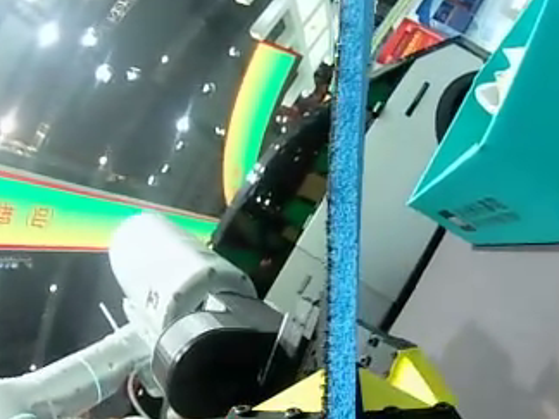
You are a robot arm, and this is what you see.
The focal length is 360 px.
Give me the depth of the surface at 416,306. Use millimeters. approx. 716 mm
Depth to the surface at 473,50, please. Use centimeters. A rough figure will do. approx. 252 cm
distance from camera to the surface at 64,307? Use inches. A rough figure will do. approx. 236 in
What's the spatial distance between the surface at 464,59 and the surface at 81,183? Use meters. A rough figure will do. approx. 6.03 m
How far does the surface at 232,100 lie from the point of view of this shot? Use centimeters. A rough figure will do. approx. 709 cm
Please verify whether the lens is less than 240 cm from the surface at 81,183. nope
